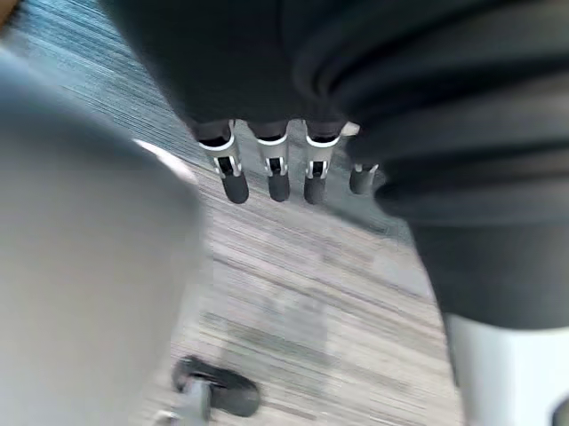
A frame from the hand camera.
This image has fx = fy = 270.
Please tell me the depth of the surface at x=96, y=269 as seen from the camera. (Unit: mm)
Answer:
About 99 mm.
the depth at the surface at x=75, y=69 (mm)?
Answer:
About 441 mm.
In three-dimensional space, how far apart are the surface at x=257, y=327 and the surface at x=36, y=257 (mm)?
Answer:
About 450 mm.
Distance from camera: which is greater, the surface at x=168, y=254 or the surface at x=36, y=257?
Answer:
The surface at x=168, y=254.
